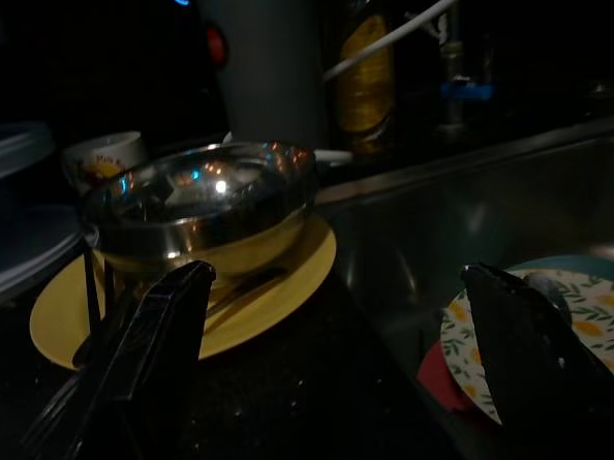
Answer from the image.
[INFO] sensor-to-surface at (256, 44) distance (m): 0.410
[INFO] measured depth of the surface at (510, 143) (m): 0.531
[INFO] distance camera to the surface at (381, 49) (m): 0.465
